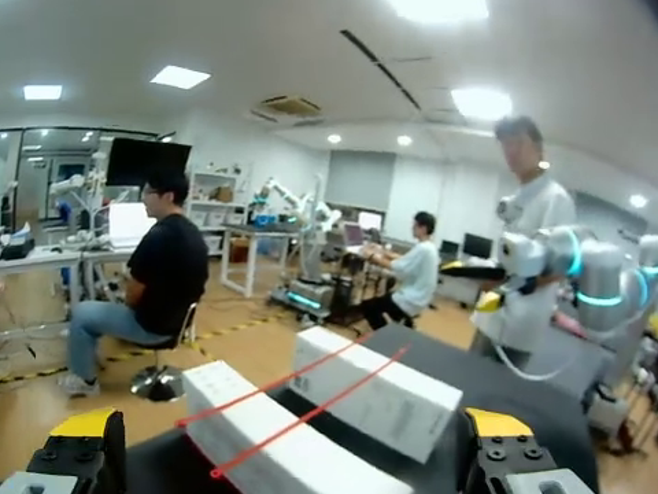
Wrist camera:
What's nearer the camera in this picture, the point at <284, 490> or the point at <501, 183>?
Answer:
point at <284, 490>
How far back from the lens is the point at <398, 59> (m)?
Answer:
2.26
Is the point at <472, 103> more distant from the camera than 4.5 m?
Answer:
No.
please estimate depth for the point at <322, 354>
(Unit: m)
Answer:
0.44
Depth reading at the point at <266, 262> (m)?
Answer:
5.09
